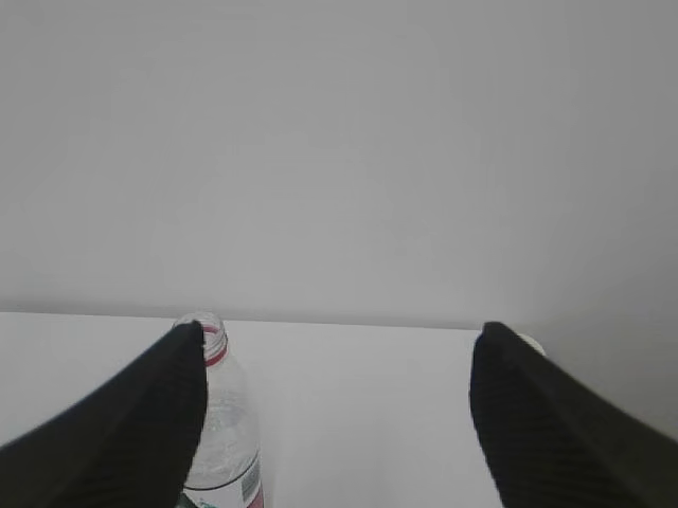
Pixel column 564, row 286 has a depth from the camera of 0.61m.
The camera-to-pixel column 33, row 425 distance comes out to 0.48m.
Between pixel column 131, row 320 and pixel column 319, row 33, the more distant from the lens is pixel column 131, row 320.
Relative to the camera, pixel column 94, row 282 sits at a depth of 0.61m.
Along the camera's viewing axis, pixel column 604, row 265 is 0.59m out.
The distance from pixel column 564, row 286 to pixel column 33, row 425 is 0.57m.
